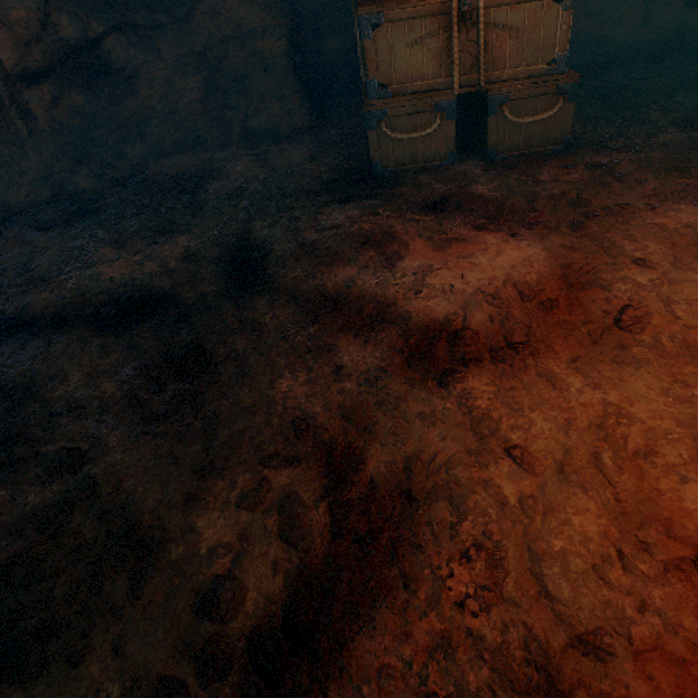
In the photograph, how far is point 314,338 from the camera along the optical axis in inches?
151

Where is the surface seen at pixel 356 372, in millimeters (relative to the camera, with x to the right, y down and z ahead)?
(61, 143, 3482)

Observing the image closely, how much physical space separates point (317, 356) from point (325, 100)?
18.3 ft

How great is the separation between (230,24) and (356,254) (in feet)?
16.1

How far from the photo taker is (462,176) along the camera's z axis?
5122 millimetres

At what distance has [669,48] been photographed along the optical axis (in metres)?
6.95

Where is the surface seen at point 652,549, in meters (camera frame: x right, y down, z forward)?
(1.39, 0.90, 2.33)

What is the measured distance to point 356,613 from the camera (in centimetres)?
237

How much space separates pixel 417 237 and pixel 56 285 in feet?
11.0

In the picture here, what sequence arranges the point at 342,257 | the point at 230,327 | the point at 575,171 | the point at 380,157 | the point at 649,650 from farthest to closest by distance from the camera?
the point at 380,157
the point at 575,171
the point at 342,257
the point at 230,327
the point at 649,650

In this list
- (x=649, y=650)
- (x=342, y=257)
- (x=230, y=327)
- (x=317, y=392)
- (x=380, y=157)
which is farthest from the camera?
(x=380, y=157)

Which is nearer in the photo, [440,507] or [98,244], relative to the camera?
[440,507]

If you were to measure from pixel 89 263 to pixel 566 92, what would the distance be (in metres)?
5.15

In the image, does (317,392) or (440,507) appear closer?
(440,507)

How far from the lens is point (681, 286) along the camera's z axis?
3.44 metres

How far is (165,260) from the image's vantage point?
15.8 feet

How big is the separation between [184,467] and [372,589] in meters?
1.28

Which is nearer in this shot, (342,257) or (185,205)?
(342,257)

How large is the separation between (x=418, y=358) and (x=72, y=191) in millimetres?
5346

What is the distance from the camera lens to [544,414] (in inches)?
114

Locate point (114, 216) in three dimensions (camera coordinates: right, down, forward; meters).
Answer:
(-2.69, -1.55, 5.71)

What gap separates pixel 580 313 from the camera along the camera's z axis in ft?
11.6

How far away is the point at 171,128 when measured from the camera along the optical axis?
272 inches
